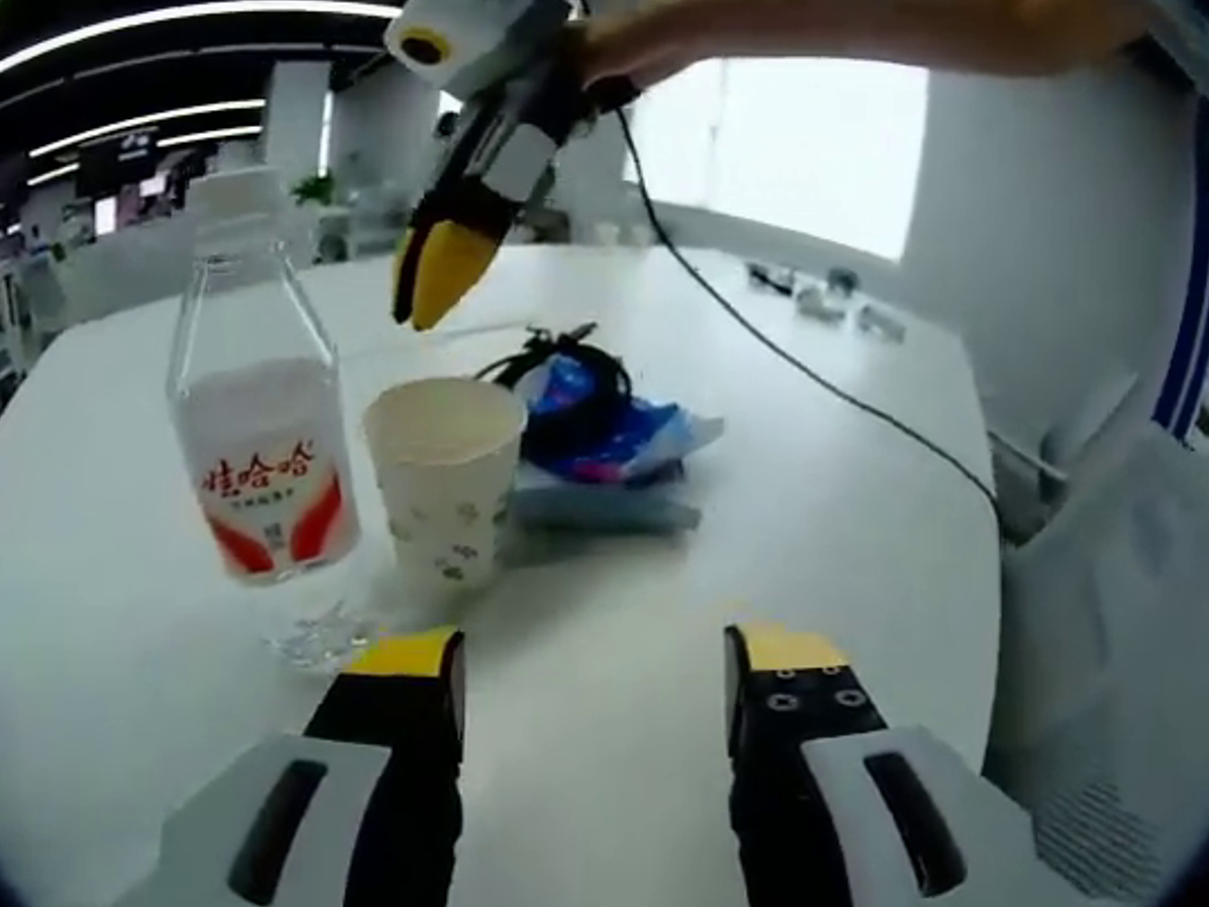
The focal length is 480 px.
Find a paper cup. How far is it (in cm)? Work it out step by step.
Position in the image: (445, 436)
Opposite edges: (444, 377), (444, 590)
Apparent size = 590 - 377 = 213 px
True size: about 9.7 cm
Distance from the camera = focal length * true size / apparent size = 480 * 9.7 / 213 = 21.9 cm
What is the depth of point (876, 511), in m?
0.300
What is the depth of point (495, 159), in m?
0.171
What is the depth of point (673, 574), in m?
0.236
